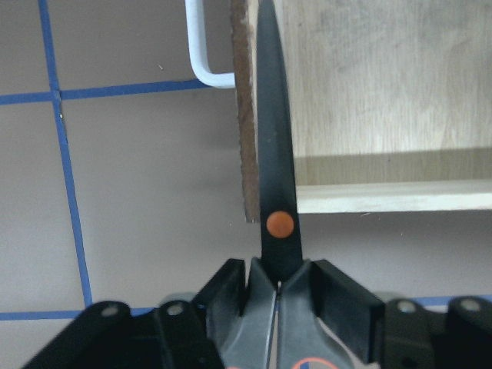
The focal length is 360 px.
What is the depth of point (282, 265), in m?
0.137
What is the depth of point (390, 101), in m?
0.245
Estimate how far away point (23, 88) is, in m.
0.380
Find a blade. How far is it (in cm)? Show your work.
Location: (280, 253)
Edges: (258, 142), (290, 141)
Size in pixels = √((290 − 258)² + (142 − 141)²) = 32 px
Physical size ≈ 1.3 cm
Distance = focal length × physical size ÷ size in pixels = 360 × 1.3 ÷ 32 = 14.6 cm
